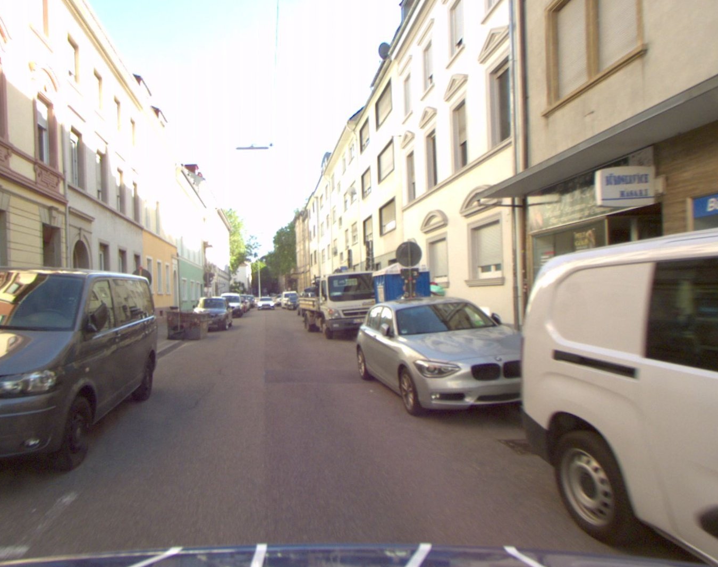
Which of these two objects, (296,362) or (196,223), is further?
(196,223)

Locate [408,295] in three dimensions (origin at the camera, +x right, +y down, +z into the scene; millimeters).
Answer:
(988, 289, 11611)

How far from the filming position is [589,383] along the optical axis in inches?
121

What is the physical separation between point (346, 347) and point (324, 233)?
37.2m

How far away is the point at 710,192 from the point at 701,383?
4.74m

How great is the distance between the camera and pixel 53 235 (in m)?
12.4

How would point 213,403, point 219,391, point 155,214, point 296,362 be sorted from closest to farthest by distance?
point 213,403, point 219,391, point 296,362, point 155,214

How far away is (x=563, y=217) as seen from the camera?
35.1 feet

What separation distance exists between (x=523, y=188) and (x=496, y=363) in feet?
19.1

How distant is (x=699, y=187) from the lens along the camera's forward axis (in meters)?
7.73

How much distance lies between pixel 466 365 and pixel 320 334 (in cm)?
1402

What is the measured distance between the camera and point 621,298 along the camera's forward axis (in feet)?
9.86

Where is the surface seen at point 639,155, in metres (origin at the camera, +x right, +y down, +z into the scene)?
(4.12, -1.94, 8.57)

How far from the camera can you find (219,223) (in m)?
60.9

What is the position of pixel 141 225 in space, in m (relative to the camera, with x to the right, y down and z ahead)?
(-10.43, -2.78, 21.44)

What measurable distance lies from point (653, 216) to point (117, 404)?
28.7ft

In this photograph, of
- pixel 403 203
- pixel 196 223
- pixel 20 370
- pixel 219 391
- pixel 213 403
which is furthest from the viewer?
pixel 196 223

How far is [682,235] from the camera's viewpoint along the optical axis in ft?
26.4

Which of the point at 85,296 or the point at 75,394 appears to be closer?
the point at 75,394

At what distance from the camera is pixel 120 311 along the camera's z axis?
5.65m

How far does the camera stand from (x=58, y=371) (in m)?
3.73

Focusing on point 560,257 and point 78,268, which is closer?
point 560,257

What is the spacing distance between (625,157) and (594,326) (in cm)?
643
